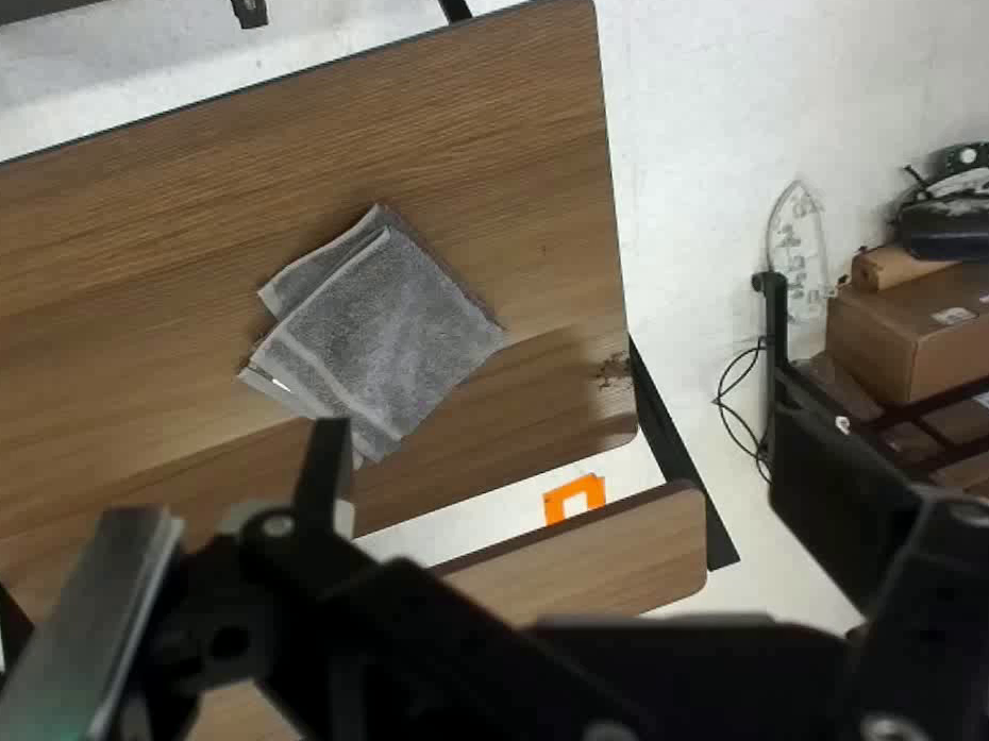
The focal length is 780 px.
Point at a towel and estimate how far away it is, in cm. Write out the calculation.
Pixel: (385, 335)
Edges: (289, 407), (438, 262)
Size in pixels = √((438 − 289)² + (407 − 262)²) = 208 px
True size ≈ 18.6 cm
Depth = focal length × true size ÷ size in pixels = 780 × 18.6 ÷ 208 = 69.8 cm
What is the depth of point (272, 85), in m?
0.56
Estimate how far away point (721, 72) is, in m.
1.37
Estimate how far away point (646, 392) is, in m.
0.78
